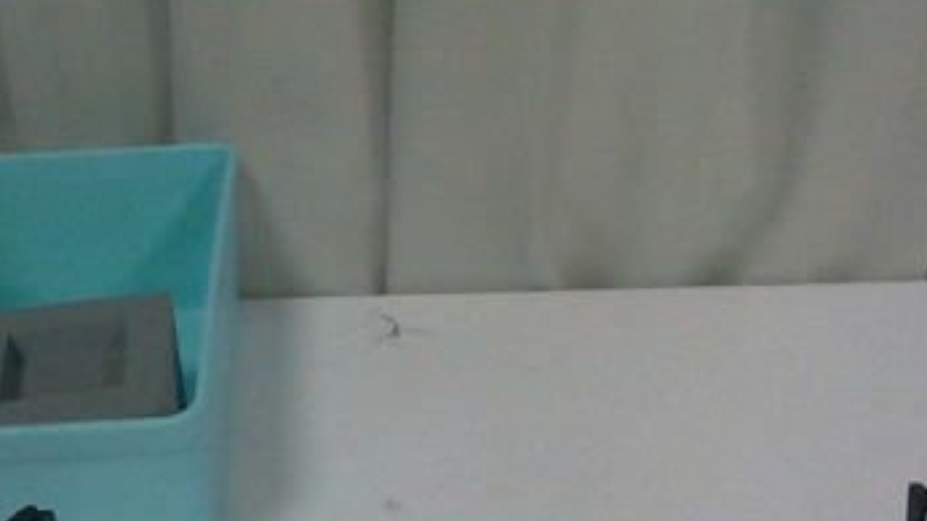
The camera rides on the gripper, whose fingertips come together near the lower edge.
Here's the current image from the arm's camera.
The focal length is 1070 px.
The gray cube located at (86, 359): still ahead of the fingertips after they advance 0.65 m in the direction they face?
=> No.
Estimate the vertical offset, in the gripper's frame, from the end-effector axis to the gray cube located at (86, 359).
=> Down by 0.185 m.
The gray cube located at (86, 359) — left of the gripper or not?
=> Yes.
